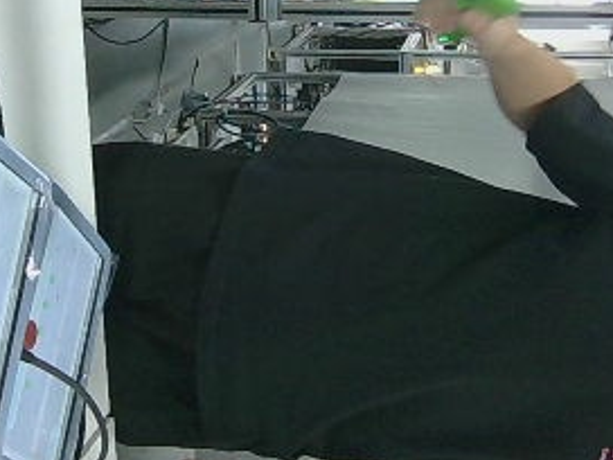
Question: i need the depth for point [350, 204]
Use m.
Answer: 1.187

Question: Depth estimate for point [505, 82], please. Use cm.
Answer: 123.8

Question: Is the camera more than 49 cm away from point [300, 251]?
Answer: Yes.

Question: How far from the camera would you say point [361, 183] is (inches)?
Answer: 47.4

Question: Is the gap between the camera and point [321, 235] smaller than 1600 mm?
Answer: Yes.

